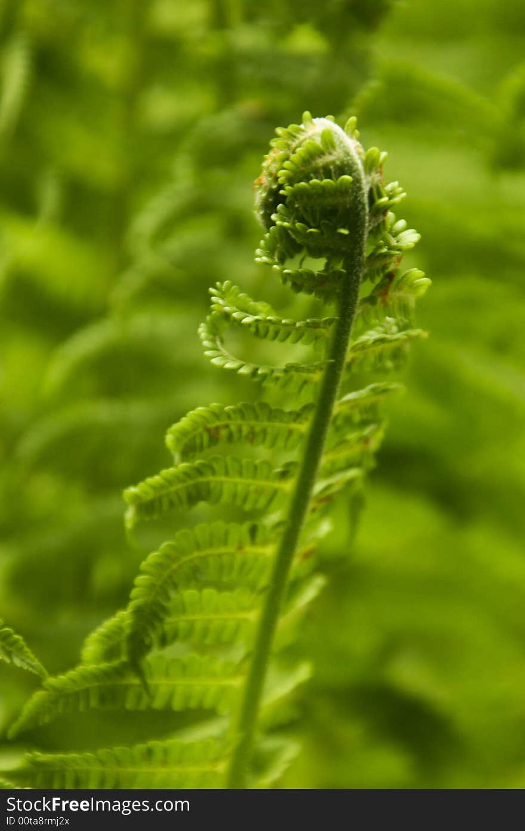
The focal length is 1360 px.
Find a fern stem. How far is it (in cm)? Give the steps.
Location: (297, 505)
Endpoints: (231, 787), (363, 193)
Apparent span = √((363 - 231)² + (787 - 193)²) = 608 px
Real span ≈ 19.0 cm
Distance = focal length · real span / apparent span = 1360 · 19.0 / 608 = 42.5 cm
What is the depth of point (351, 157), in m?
0.389
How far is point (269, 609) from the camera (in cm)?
44.4
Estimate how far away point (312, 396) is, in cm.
42.1
